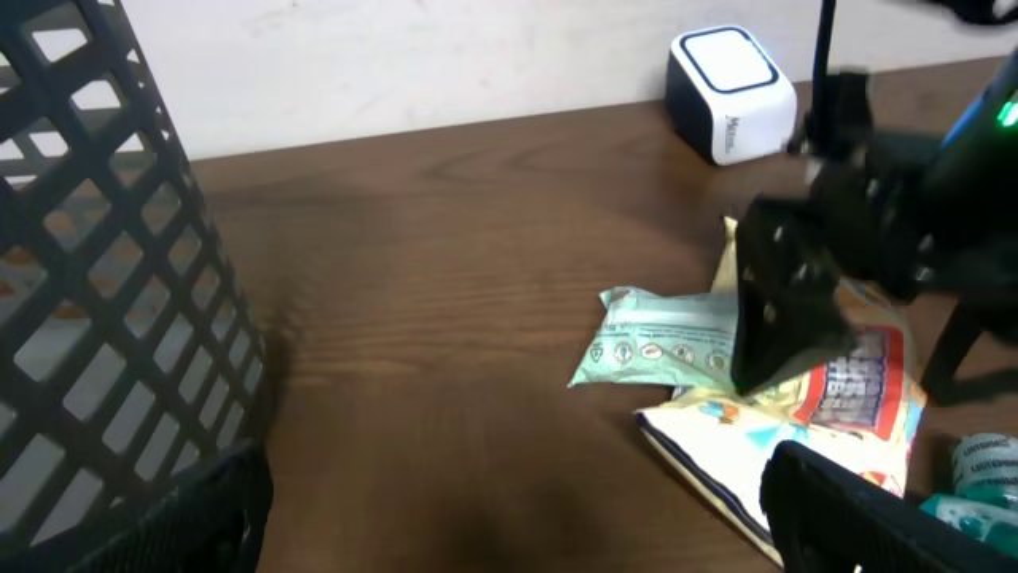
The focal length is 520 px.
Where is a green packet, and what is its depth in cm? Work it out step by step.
Pixel: (662, 343)
Endpoints: (652, 382), (656, 295)
Size in the image = √((656 − 652)² + (382 − 295)²) = 87 px
Physical size ≈ 5.2 cm
Depth = focal length × physical size / size in the image = 520 × 5.2 / 87 = 31.1 cm
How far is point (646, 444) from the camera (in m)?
0.295
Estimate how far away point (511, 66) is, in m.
0.561
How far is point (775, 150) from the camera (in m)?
0.489
